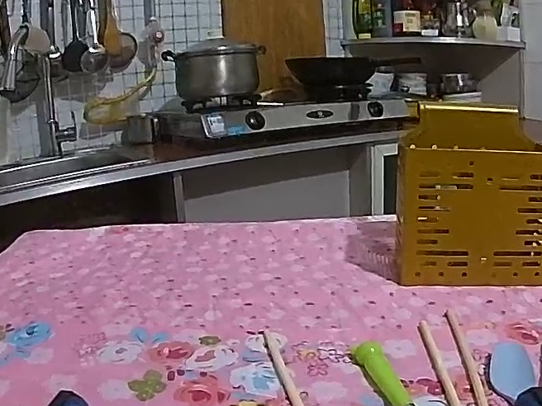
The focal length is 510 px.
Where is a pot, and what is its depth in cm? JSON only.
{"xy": [213, 68], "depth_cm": 134.1}
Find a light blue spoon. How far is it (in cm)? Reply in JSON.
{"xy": [511, 373], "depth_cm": 31.5}
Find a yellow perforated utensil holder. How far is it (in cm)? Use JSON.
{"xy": [479, 190], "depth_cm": 43.5}
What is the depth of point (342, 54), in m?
2.011
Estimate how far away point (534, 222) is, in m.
0.440
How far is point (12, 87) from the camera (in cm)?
110.0
